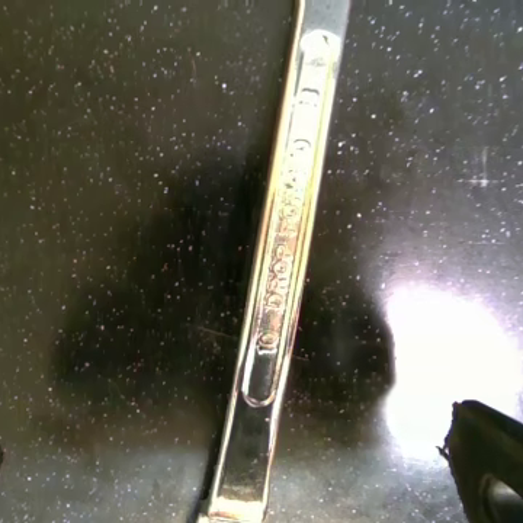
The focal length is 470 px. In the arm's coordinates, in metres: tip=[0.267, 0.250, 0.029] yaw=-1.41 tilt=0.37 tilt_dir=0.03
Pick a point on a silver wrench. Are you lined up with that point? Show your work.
Silver wrench: pixel (289, 247)
Going straight down, the gripper lands at: (213, 395)
Error right in the image ≈ 0.018 m
Error up in the image ≈ 0.038 m
Image right, in the arm's axes = (cos(yaw), sin(yaw)) = (cos(-1.41), sin(-1.41)) = (0.160, -0.987)
Image up, in the arm's axes = (-sin(yaw), cos(yaw)) = (0.987, 0.160)
Move = error right * image right + error up * image up = 0.018 * (0.160, -0.987) + 0.038 * (0.987, 0.160) = (0.040, -0.012) m
New position = tip + move = (0.267, 0.250) + (0.040, -0.012) = (0.307, 0.238) m
Distance to move = sqrt(0.040^2 + (-0.012)^2) = 0.042 m
Lined up (within 0.02 m)? 0.042 >= 0.02, so no
